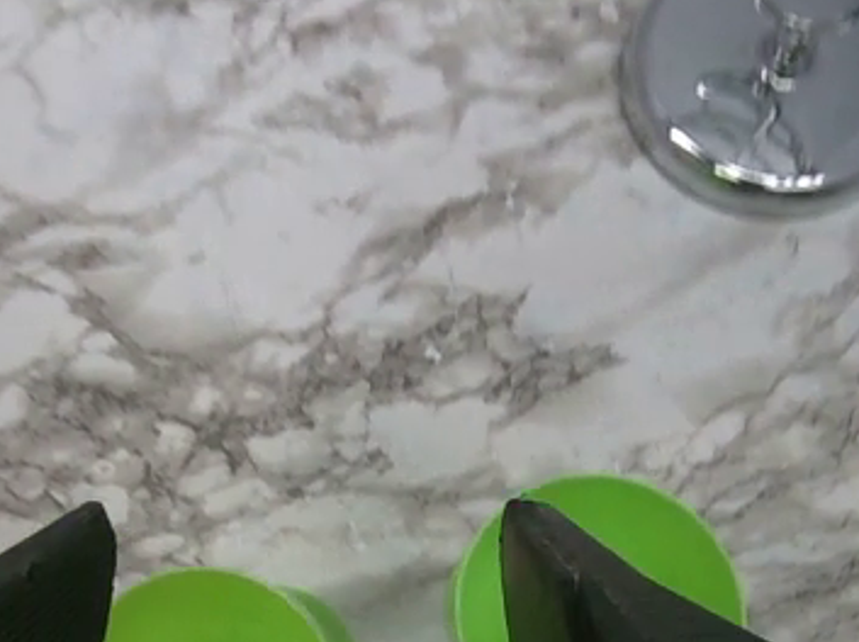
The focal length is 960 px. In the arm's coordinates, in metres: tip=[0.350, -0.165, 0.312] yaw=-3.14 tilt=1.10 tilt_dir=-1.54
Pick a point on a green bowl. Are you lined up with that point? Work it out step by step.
Green bowl: at (641, 524)
Where the gripper would land if lowered straight down: (367, 586)
Error right in the picture: about 0.086 m
Error up in the picture: about 0.013 m
Picture right, in the arm's axes = (cos(yaw), sin(yaw)) = (cos(-3.14), sin(-3.14)) = (-1.000, -0.002)
Picture up, in the arm's axes = (-sin(yaw), cos(yaw)) = (0.002, -1.000)
Move = error right * picture right + error up * picture up = 0.086 * (-1.000, -0.002) + 0.013 * (0.002, -1.000) = (-0.086, -0.013) m
Target = tip + move = (0.350, -0.165) + (-0.086, -0.013) = (0.264, -0.178) m
Distance to move = sqrt((-0.086)^2 + (-0.013)^2) = 0.087 m
Lined up (within 0.02 m)? 0.087 >= 0.02, so no
